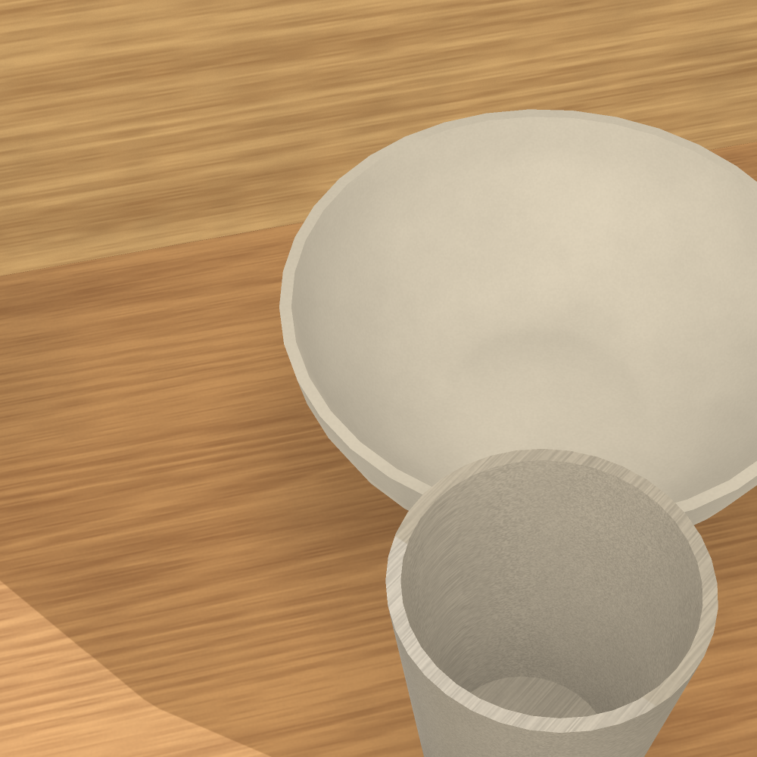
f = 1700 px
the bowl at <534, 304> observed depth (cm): 48.1
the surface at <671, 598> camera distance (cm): 35.4
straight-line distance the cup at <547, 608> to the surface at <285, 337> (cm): 9.2
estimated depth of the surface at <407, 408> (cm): 45.8
